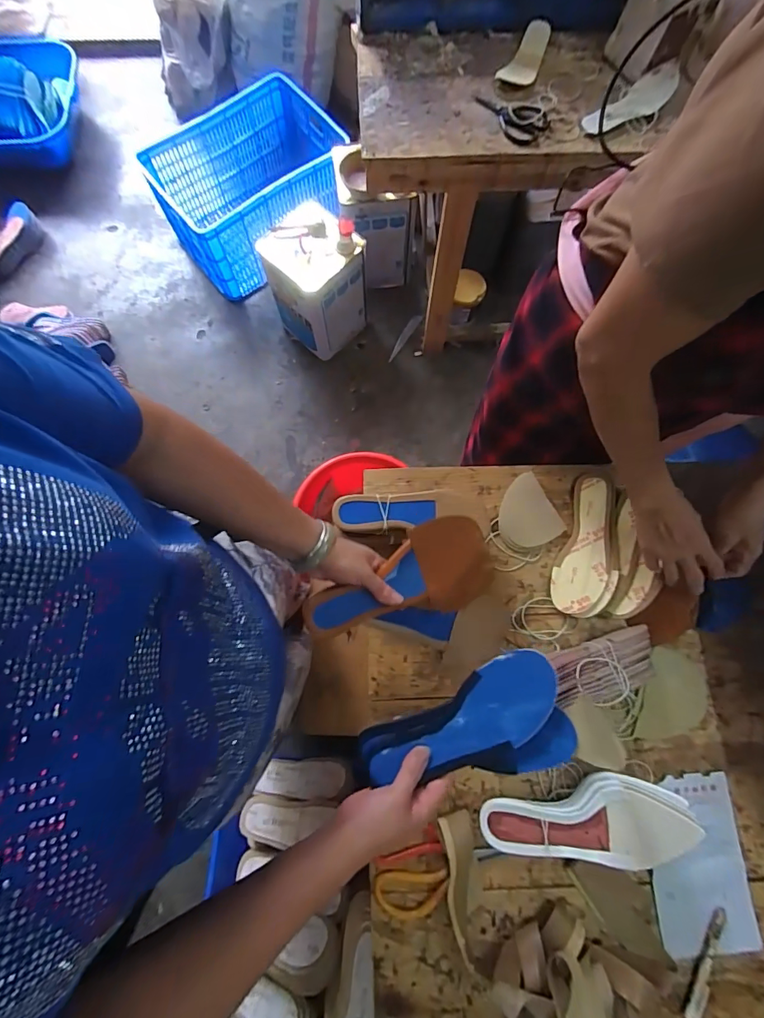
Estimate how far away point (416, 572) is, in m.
0.552
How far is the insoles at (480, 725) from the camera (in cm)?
46.6
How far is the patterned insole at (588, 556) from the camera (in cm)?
69.1
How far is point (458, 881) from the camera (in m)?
0.564
